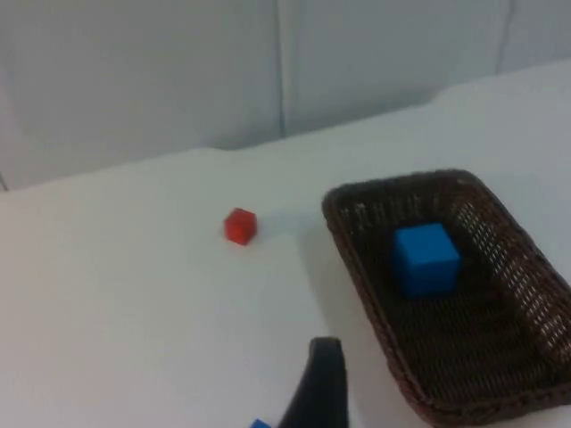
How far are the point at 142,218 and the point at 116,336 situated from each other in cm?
18.0

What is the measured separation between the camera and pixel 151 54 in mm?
687

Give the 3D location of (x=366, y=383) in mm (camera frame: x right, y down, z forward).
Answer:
(72, 149, 510)

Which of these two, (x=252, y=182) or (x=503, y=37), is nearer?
(x=252, y=182)

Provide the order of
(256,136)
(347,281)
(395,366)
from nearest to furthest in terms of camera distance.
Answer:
1. (395,366)
2. (347,281)
3. (256,136)

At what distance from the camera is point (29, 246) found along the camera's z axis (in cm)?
65.1

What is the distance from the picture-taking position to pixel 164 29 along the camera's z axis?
67.3cm

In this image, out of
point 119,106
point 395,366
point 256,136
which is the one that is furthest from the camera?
point 256,136

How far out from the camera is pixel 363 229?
63.2 centimetres

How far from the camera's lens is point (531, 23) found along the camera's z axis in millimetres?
904

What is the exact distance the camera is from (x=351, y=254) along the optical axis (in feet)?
1.764

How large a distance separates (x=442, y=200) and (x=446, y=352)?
0.648 ft

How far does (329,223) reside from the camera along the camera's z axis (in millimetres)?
575

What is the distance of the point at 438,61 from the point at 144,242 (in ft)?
1.790

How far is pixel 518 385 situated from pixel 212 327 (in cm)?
29.3

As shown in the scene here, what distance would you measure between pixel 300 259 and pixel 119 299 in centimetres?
20.2

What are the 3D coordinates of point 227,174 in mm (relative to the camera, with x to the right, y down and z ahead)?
(-86, -68, 755)

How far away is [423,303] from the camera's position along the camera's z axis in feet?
1.848

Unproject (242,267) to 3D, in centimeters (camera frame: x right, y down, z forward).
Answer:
(-5.3, 5.0, 62.3)

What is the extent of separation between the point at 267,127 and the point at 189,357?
40.8 centimetres

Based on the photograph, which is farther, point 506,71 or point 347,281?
point 506,71

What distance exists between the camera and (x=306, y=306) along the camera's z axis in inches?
22.79

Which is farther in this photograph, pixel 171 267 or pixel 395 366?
pixel 171 267
